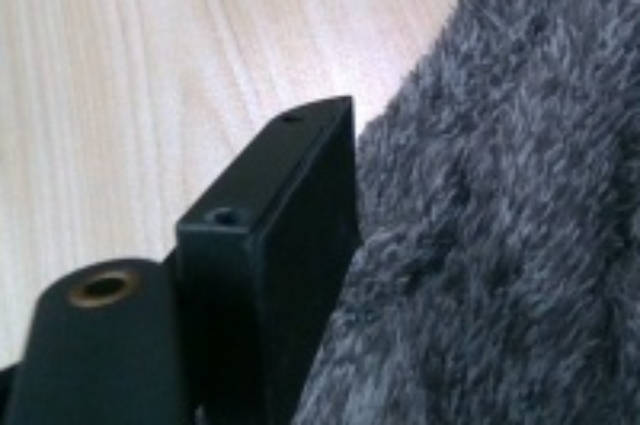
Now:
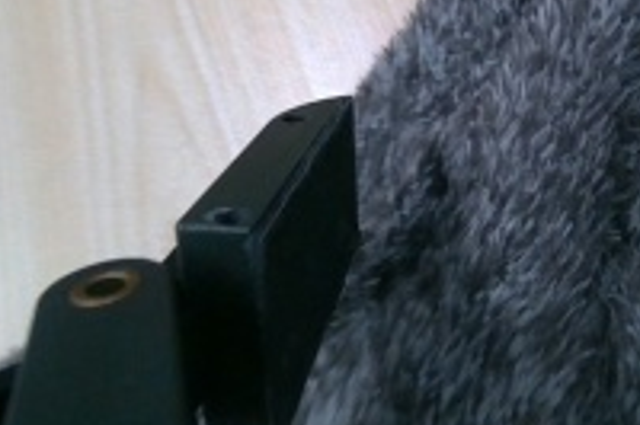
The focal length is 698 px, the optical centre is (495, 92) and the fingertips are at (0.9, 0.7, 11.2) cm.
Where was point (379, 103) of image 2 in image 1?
[406, 121]
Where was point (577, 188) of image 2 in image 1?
[585, 198]
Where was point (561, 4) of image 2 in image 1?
[571, 36]
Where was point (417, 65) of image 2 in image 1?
[441, 87]
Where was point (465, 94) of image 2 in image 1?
[485, 113]
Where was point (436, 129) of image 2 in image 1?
[460, 145]
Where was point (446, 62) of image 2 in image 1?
[467, 85]
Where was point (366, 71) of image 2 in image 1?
[394, 92]
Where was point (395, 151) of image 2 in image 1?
[421, 164]
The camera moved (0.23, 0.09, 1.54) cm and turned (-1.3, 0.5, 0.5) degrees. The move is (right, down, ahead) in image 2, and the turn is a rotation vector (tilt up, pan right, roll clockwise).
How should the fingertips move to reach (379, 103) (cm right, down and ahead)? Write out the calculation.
Match in image 1: (406, 121)
Lens distortion: small
Corrected for the turn = (406, 121) rotated by (1.3, -0.5, -0.5) degrees = (400, 106)
Shift in x = 400 - 379 = 21 px
Pixels from centre = 400 - 495 = -95 px
Depth = (focal length * move right - pixels from centre * move ahead) / shift = (698 * 0.23 - (-95) * 1.54) / 21 = (160.54 - (-146.3)) / 21 = 306.84 / 21 = 14.6 cm
Right of the camera = (x - centre x) * depth / focal length = (379 - 495) * 14.6 / 698 = -2.4 cm
Down from the camera = (y - centre y) * depth / focal length = (103 - 92) * 14.6 / 698 = 0.2 cm
From the fingertips = (right, down, depth) - fingertips = (-2.4, 0.2, 14.6) - (0.9, 0.7, 11.2) = (-3.3, -0.5, 3.4) cm
Would closing now pinch that exact spot? no
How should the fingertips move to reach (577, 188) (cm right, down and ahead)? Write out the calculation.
Match in image 1: (585, 198)
Lens distortion: small
Corrected for the turn = (585, 198) rotated by (1.3, -0.5, -0.5) degrees = (579, 181)
Shift in y = 181 - 188 = -7 px, too small to triangulate
Depth ~ 10.5 cm
Right of the camera = (x - centre x) * depth / focal length = (577 - 495) * 10.5 / 698 = 1.2 cm
Down from the camera = (y - centre y) * depth / focal length = (188 - 92) * 10.5 / 698 = 1.4 cm
From the fingertips = (right, down, depth) - fingertips = (1.2, 1.4, 10.5) - (0.9, 0.7, 11.2) = (0.3, 0.7, -0.7) cm
Would closing now pinch that exact spot? yes
